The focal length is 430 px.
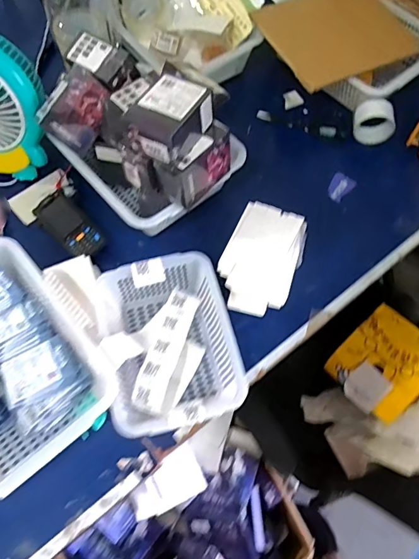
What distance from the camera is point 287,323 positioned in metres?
0.780

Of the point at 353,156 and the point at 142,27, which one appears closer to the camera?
the point at 353,156

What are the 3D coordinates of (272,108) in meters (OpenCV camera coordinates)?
(0.150, -0.404, 1.021)

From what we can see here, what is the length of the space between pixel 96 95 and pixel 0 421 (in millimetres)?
577

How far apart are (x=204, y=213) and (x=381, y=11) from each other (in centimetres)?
65.0

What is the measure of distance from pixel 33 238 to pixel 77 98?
28.9 cm

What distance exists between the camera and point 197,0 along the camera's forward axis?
105.1 centimetres

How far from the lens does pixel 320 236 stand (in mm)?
849

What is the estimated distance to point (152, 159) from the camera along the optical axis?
2.295ft

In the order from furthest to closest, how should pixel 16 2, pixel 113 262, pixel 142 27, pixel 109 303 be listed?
pixel 16 2 > pixel 142 27 > pixel 113 262 > pixel 109 303

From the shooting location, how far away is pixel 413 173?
0.945 m

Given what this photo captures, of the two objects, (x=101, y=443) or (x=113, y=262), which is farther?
(x=113, y=262)

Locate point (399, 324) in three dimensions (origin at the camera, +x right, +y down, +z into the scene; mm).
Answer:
(441, 105, 1001)

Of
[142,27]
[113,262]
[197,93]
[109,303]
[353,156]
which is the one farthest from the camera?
[142,27]

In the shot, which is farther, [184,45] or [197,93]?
[184,45]

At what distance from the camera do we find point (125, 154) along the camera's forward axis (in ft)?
2.366

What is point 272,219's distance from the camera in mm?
803

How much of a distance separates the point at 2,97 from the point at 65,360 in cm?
47.9

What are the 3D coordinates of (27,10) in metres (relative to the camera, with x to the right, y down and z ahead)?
(-0.554, -0.819, 1.315)

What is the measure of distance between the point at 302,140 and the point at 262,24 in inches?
10.83

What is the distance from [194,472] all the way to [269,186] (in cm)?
57.8

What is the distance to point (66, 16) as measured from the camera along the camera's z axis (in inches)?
34.71

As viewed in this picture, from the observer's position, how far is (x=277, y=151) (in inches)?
37.58
